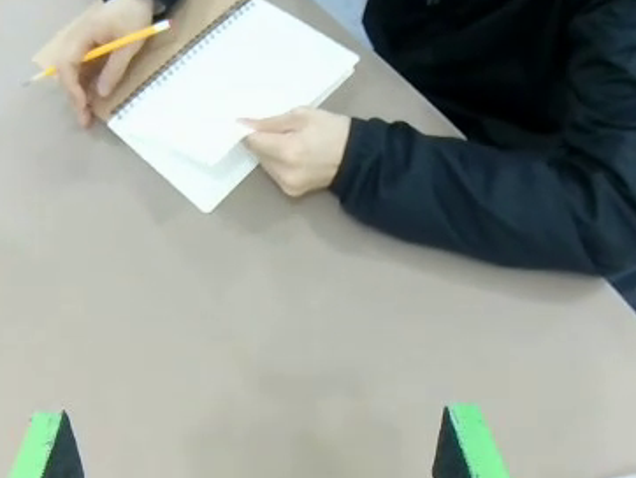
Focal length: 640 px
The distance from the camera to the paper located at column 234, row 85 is 613 mm.
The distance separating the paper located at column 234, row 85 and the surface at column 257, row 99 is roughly 29 mm.
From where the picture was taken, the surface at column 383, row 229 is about 543 mm away.
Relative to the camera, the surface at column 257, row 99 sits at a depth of 608 mm.
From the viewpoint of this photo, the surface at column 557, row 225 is 500 mm away.
